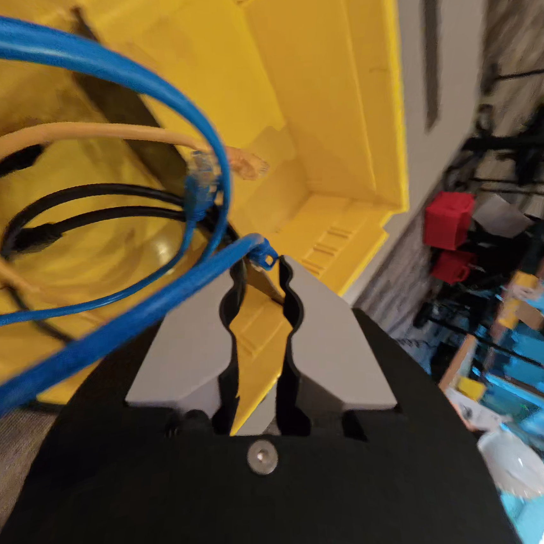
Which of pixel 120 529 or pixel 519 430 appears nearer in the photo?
pixel 120 529

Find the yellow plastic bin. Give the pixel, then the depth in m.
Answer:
(319, 108), 0.212 m

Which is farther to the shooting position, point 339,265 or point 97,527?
point 339,265

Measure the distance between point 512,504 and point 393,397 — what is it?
7.018m

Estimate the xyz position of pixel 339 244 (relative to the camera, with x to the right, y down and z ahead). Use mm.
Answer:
(63, -26, 247)

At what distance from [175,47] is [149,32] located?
0.64 inches

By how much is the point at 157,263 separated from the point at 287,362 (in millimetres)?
169

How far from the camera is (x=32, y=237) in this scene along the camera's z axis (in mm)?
131

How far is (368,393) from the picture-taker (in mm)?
66

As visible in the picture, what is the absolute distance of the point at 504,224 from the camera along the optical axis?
278.7 cm

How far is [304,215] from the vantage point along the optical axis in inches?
11.39

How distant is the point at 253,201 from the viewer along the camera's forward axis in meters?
0.253

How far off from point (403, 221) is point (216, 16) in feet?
1.422

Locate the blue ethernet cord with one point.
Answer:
(88, 339)

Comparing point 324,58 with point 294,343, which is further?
point 324,58

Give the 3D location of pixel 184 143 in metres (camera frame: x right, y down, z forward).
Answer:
(-0.040, -0.058, 0.117)

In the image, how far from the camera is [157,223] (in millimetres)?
197

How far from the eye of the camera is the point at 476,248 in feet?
9.099

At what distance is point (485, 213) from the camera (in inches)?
113.83
